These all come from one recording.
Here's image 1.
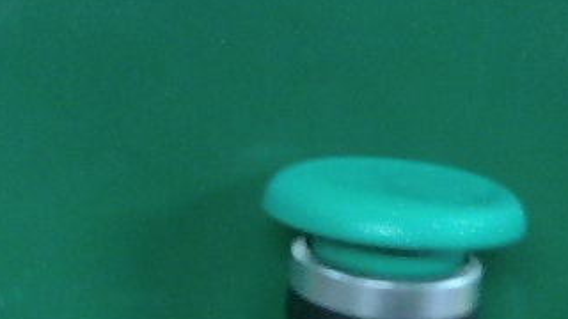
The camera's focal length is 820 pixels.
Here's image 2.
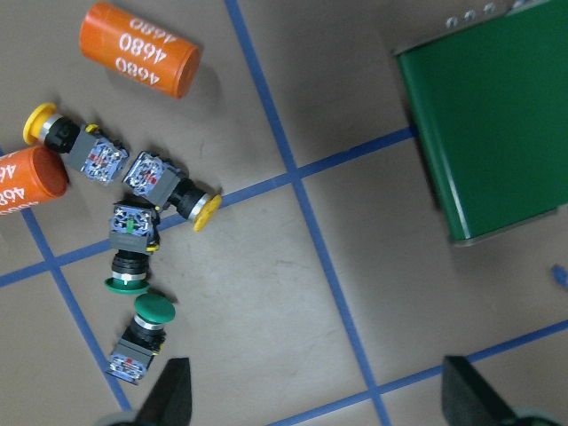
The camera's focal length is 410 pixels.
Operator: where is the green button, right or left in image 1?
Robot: Right
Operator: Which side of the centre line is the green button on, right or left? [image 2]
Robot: Left
